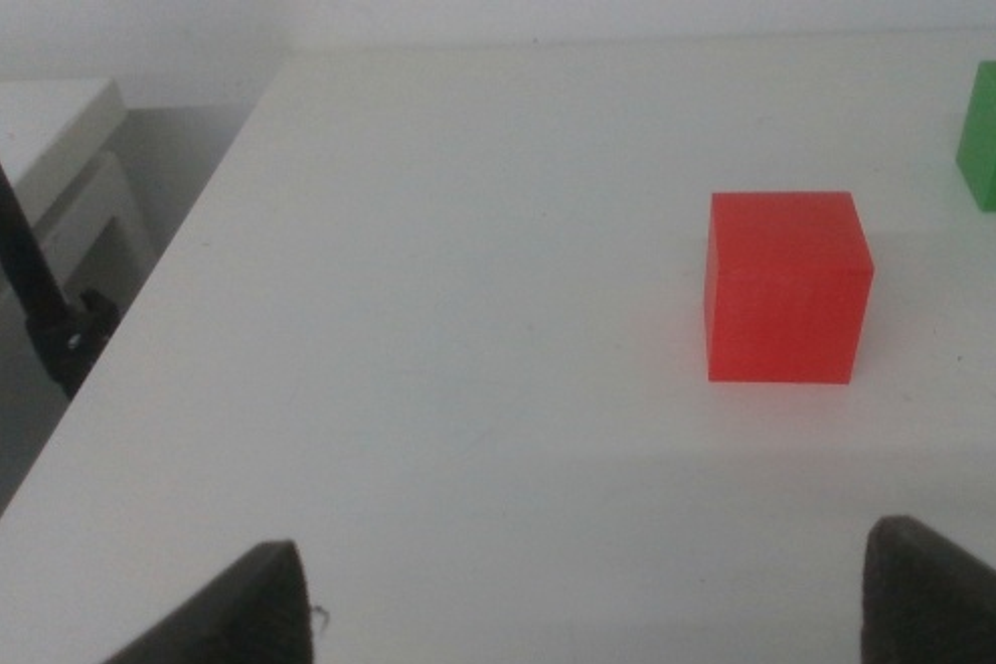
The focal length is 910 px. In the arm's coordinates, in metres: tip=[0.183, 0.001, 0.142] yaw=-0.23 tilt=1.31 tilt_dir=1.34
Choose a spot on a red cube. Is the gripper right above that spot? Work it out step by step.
Red cube: at (785, 286)
Going straight down, the gripper lands: below the image
Offset right in the image ≈ 0.067 m
Offset up in the image ≈ 0.170 m
Image right, in the arm's axes = (cos(yaw), sin(yaw)) = (cos(-0.23), sin(-0.23)) = (0.974, -0.228)
Image up, in the arm's axes = (-sin(yaw), cos(yaw)) = (0.228, 0.974)
Move = offset right · image right + offset up · image up = 0.067 · (0.974, -0.228) + 0.170 · (0.228, 0.974) = (0.104, 0.150) m
New position = tip + move = (0.183, 0.001) + (0.104, 0.150) = (0.287, 0.151) m
Length of the move = √(0.104² + 0.150²) = 0.183 m
Lined up (within 0.02 m)? 0.183 ≥ 0.02, so no
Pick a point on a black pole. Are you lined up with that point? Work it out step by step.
Black pole: at (1, 224)
Going straight down, the gripper lands: below the image
Offset right in the image ≈ -0.266 m
Offset up in the image ≈ 0.311 m
Image right, in the arm's axes = (cos(yaw), sin(yaw)) = (cos(-0.23), sin(-0.23)) = (0.974, -0.228)
Image up, in the arm's axes = (-sin(yaw), cos(yaw)) = (0.228, 0.974)
Move = offset right · image right + offset up · image up = -0.266 · (0.974, -0.228) + 0.311 · (0.228, 0.974) = (-0.188, 0.364) m
New position = tip + move = (0.183, 0.001) + (-0.188, 0.364) = (-0.005, 0.365) m
Length of the move = √((-0.188)² + 0.364²) = 0.410 m
Lined up (within 0.02 m)? 0.410 ≥ 0.02, so no
